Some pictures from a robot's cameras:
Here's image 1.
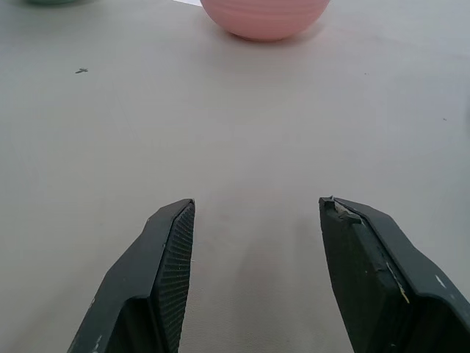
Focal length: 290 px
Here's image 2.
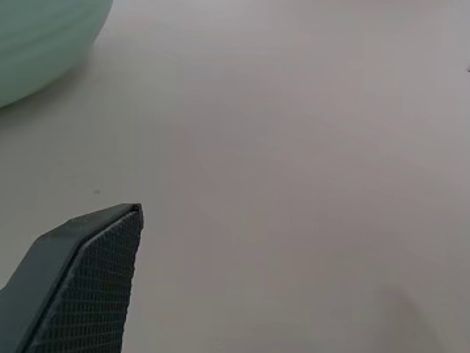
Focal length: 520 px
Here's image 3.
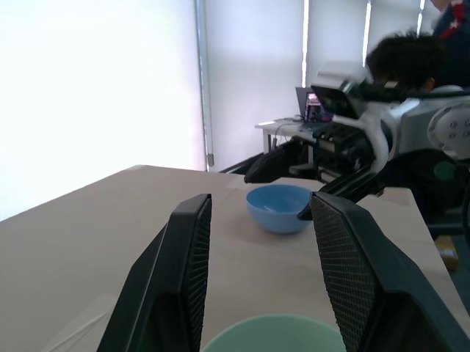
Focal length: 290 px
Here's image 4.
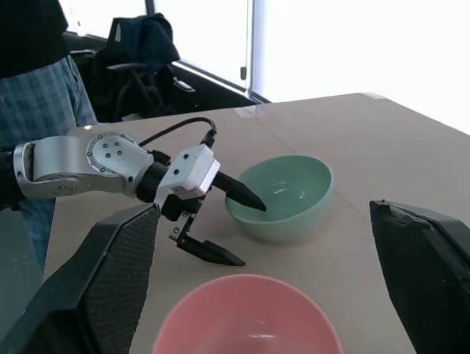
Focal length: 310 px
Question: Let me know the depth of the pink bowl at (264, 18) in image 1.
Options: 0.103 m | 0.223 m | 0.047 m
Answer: 0.223 m

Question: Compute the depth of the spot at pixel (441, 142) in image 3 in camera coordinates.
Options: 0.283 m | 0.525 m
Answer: 0.283 m

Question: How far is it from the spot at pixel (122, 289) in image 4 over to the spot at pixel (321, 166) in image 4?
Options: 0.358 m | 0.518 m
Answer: 0.358 m

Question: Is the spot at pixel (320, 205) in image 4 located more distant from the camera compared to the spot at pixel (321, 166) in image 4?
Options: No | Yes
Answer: No

